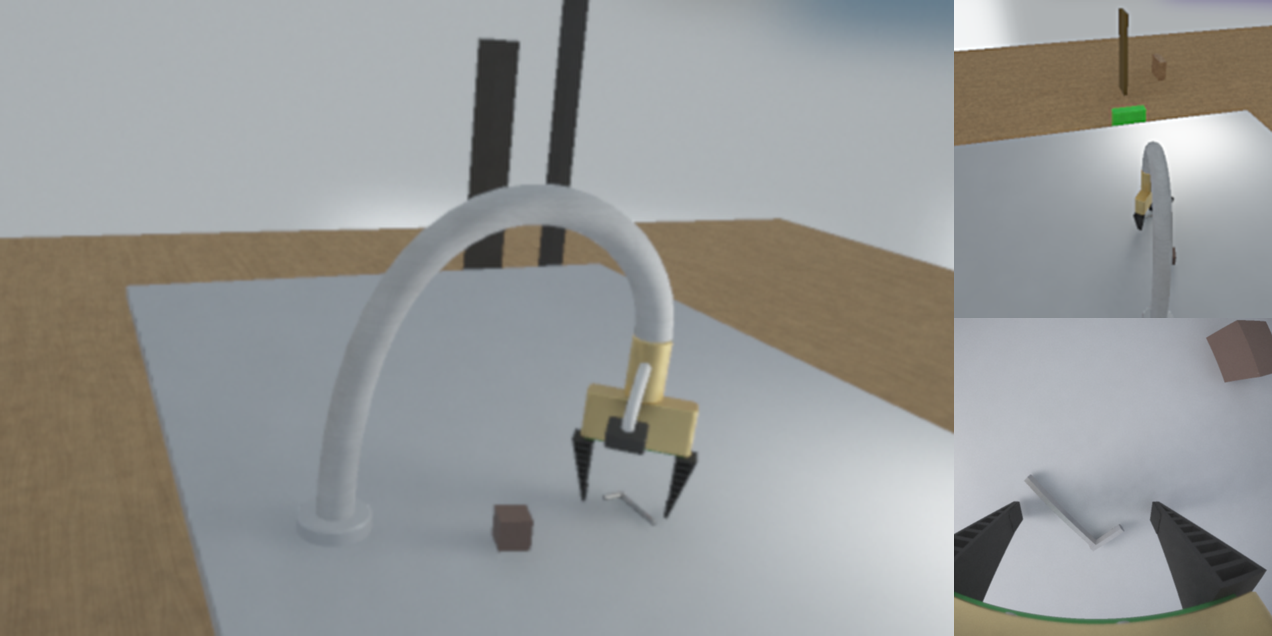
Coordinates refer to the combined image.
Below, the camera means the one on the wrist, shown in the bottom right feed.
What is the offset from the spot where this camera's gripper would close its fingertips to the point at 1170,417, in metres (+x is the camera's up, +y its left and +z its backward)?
(0.068, -0.062, 0.012)

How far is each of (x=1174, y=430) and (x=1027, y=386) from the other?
0.11 metres

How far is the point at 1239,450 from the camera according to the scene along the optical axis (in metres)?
0.13

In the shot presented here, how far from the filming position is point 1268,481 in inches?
5.91

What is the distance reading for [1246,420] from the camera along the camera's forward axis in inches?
4.96

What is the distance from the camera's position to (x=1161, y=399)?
0.377ft

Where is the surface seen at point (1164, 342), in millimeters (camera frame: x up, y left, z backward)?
(96, -39, -102)

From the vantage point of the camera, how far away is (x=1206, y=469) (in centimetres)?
13.6

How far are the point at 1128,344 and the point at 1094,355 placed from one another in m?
0.03

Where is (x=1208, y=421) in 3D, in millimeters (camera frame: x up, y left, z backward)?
(43, -75, -123)

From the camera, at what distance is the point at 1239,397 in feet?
0.39

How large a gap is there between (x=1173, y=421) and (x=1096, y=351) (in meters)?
0.07

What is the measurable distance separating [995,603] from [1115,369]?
0.30 m

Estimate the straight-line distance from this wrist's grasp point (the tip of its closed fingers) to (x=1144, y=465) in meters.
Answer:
0.06

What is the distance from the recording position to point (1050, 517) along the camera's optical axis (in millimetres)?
134

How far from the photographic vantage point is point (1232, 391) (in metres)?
0.12

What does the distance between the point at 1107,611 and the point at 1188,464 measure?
0.20 meters

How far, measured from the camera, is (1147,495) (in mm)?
137

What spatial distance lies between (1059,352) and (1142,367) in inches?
2.26

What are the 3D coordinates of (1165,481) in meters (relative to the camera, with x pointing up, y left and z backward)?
(-0.003, -0.040, -0.135)
